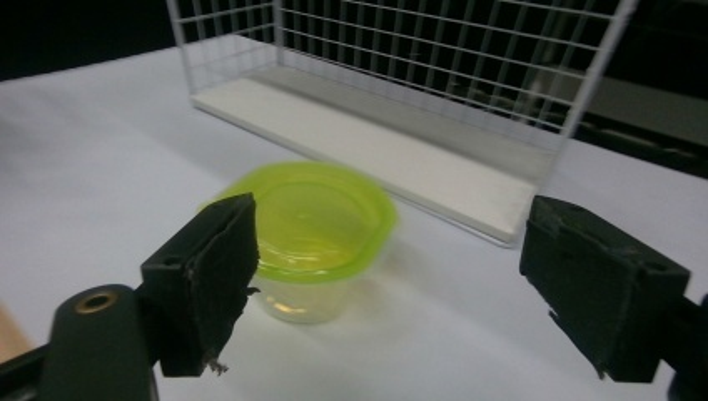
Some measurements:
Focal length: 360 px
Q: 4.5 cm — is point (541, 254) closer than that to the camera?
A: No
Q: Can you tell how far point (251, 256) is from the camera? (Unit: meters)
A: 0.095 m
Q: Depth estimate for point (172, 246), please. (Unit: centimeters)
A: 7.3 cm
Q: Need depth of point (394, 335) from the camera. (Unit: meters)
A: 0.220 m
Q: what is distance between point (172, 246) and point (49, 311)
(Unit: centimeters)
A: 21.6 cm
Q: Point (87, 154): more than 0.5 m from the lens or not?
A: No
